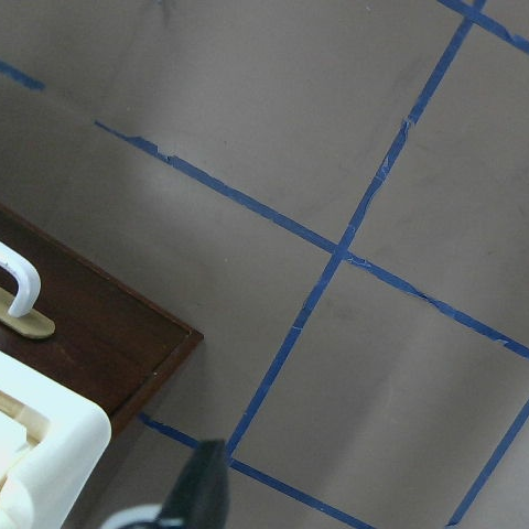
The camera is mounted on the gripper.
the white bar handle approach depth from the fingertips (cm) = 16
the white bar handle sideways distance from gripper (cm; positive means right) = -22
